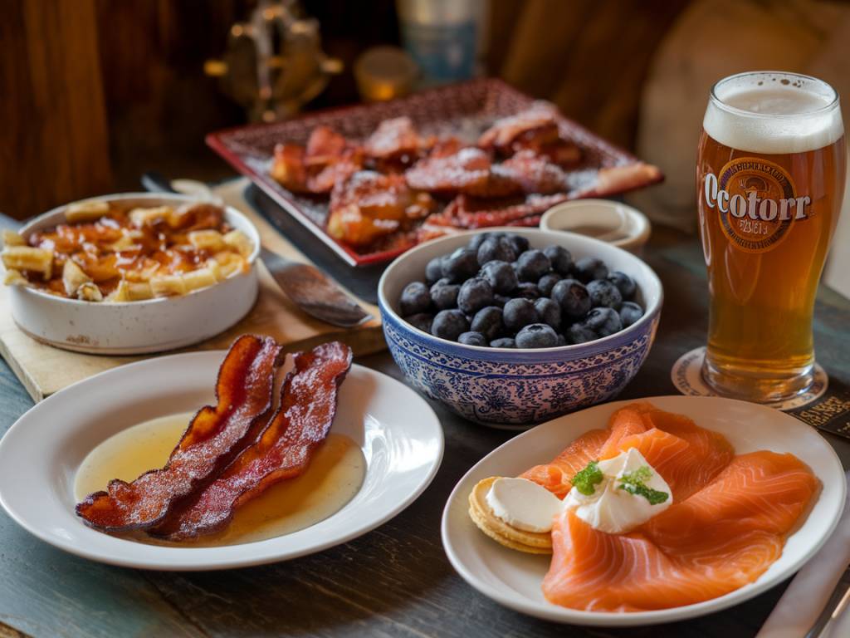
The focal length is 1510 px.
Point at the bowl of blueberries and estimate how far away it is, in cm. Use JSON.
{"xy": [519, 322], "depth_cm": 76.4}
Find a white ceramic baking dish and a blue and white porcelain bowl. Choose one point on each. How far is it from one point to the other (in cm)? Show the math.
White ceramic baking dish: at (136, 314), depth ≈ 84.9 cm
Blue and white porcelain bowl: at (510, 368), depth ≈ 74.5 cm
Difference in the image plane ≈ 20.7 cm
Depth difference = 84.9 - 74.5 = 10.4 cm
Distance = √(difference in the image plane² + depth difference²) = √(20.7² + 10.4²) = 23.2 cm
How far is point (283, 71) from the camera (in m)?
1.312
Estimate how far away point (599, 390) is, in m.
0.765
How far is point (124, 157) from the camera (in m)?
1.380
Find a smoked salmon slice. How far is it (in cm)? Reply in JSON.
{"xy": [688, 531], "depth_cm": 67.6}
